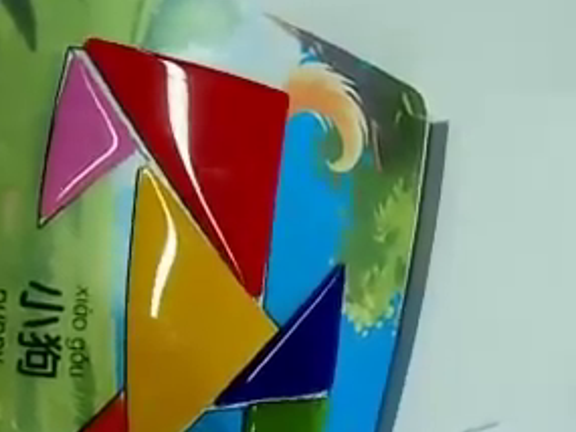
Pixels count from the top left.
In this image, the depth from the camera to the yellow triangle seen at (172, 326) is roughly 11 centimeters.
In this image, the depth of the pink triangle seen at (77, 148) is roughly 9 centimeters.
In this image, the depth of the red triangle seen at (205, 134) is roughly 11 centimeters.
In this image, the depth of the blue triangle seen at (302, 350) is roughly 13 centimeters.
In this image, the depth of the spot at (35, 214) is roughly 9 centimeters.
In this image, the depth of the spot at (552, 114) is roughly 27 centimeters.
